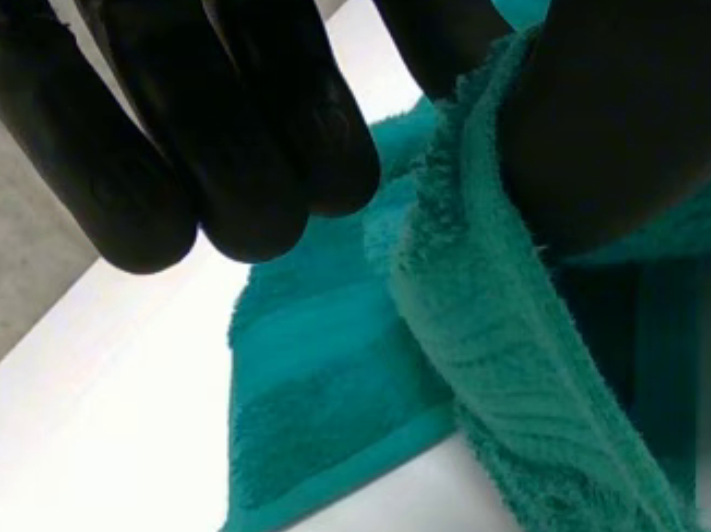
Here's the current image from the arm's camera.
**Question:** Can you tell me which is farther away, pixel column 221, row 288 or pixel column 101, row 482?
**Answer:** pixel column 221, row 288

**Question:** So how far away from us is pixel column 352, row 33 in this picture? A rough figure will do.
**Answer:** about 686 millimeters

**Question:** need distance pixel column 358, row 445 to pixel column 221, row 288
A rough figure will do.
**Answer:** about 196 millimeters

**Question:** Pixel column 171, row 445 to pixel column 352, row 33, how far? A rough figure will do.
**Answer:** about 413 millimeters

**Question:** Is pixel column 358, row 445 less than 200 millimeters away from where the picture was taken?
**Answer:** no

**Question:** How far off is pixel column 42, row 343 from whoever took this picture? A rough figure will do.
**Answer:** about 585 millimeters

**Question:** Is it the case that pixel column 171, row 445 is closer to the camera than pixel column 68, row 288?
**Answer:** yes

